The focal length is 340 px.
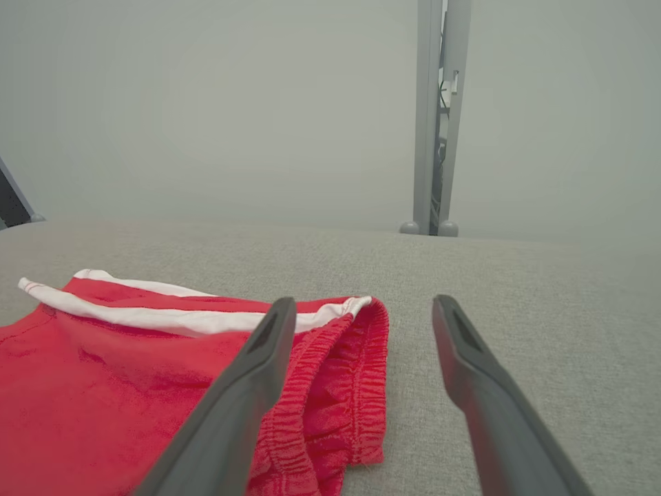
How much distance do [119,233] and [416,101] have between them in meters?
0.482

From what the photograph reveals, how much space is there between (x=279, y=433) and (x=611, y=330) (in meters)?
0.244

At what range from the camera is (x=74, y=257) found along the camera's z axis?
41.0 centimetres

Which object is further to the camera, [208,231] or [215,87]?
[215,87]

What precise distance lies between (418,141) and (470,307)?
0.412 m

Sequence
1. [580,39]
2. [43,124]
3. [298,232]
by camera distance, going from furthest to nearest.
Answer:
[43,124], [580,39], [298,232]

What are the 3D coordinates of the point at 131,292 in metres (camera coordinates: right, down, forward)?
(-0.170, 0.039, 0.301)

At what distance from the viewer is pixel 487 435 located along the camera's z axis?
0.060 m

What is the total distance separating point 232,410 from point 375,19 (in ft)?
1.949

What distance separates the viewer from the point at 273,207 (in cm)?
73.9

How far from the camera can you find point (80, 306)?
0.897ft

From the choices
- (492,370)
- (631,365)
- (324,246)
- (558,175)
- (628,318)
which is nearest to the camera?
(492,370)

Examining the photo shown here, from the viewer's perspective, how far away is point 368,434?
0.158 metres

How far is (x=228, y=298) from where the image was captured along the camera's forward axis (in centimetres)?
27.3

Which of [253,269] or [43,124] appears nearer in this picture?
[253,269]

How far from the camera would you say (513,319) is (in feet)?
0.803

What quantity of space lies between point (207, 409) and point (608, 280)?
13.70 inches

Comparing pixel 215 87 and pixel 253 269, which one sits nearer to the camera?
pixel 253 269

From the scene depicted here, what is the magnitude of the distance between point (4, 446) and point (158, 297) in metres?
0.128

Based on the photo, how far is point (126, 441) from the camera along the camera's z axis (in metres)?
0.181

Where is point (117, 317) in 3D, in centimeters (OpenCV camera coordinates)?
(-15.6, 5.2, 25.7)

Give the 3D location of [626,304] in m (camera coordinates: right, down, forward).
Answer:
(0.240, 0.045, 0.250)

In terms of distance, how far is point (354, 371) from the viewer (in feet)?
0.600
